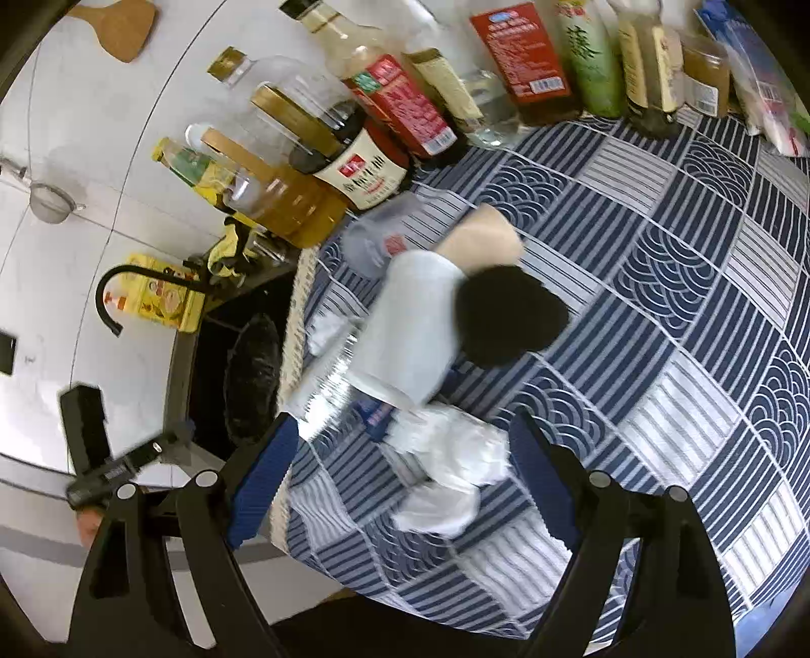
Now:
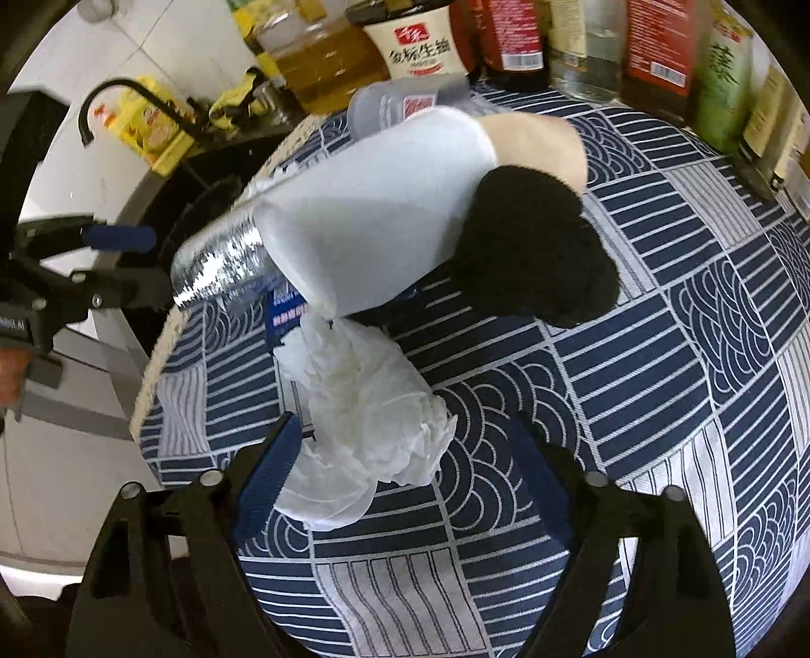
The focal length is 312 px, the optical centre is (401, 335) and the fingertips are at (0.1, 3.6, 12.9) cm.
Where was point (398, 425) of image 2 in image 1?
[474, 450]
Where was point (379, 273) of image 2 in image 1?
[425, 373]
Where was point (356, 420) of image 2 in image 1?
[451, 457]
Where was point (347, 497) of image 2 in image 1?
[462, 503]
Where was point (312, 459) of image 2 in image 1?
[432, 492]
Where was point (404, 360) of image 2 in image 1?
[462, 413]
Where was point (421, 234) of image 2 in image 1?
[439, 340]
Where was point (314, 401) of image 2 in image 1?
[421, 458]
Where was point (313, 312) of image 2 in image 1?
[400, 410]
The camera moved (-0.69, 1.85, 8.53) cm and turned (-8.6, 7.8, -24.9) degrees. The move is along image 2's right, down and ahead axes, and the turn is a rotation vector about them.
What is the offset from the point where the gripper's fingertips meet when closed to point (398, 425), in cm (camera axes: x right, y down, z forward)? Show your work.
Match in image 1: (474, 450)
Lens distortion: too large to triangulate
Depth by eye ≈ 11.4 cm
Right of the camera = (x - centre x) × depth / focal length = (398 - 401) × 11.4 / 312 = -0.1 cm
Down from the camera = (y - centre y) × depth / focal length = (425 - 335) × 11.4 / 312 = 3.3 cm
From the fingertips = (right, down, depth) - fingertips = (-0.1, 3.3, 11.4) - (0.1, 3.6, 12.9) = (-0.2, -0.3, -1.5) cm
Is that point where the fingertips would close? yes
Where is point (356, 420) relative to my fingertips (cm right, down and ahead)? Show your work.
Match in image 1: (451, 457)
Lens distortion: too large to triangulate
Depth by eye ≈ 11.4 cm
Right of the camera = (x - centre x) × depth / focal length = (356 - 401) × 11.4 / 312 = -1.6 cm
Down from the camera = (y - centre y) × depth / focal length = (420 - 335) × 11.4 / 312 = 3.1 cm
From the fingertips = (right, down, depth) - fingertips = (-1.6, 3.1, 11.4) - (0.1, 3.6, 12.9) = (-1.7, -0.5, -1.5) cm
Is that point where the fingertips would close? yes
